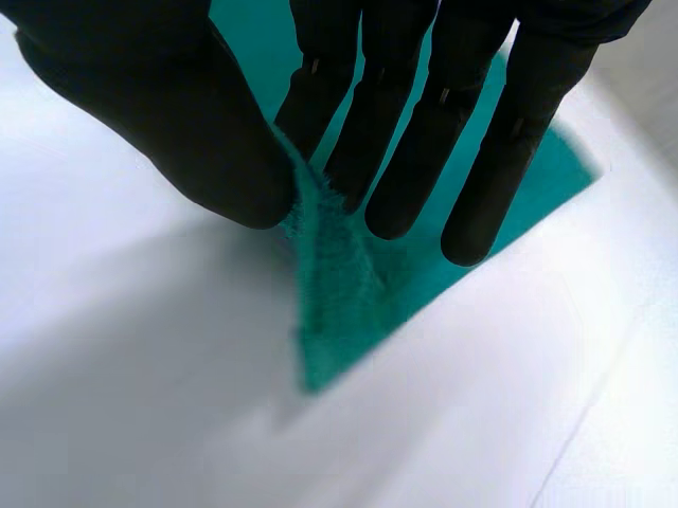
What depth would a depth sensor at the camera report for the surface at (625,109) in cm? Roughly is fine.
Approx. 51 centimetres.
